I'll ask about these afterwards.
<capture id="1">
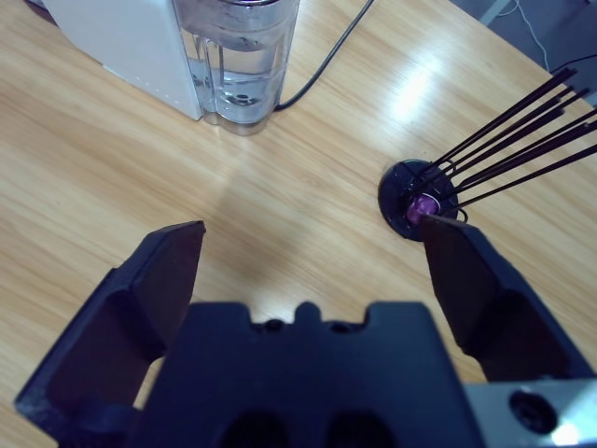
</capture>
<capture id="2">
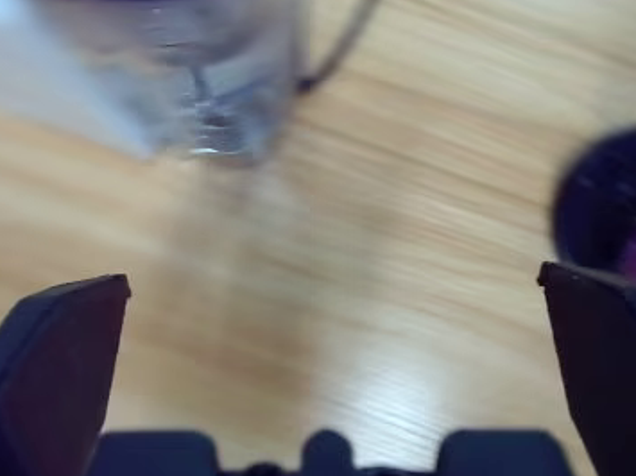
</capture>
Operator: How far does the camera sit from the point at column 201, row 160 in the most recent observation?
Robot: Around 31.6 cm
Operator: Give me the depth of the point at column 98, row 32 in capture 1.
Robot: Around 25.6 cm
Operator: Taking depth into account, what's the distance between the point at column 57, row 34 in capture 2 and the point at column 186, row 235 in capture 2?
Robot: Around 14.2 cm
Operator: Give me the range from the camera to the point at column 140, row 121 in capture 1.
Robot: Around 31.2 cm
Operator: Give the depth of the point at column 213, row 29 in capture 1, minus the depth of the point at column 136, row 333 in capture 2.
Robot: -10.9 cm
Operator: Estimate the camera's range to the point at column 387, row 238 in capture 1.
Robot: Around 34.9 cm
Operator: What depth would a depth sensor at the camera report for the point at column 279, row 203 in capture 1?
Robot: Around 32.8 cm
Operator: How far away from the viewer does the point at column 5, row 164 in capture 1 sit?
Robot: Around 27.4 cm
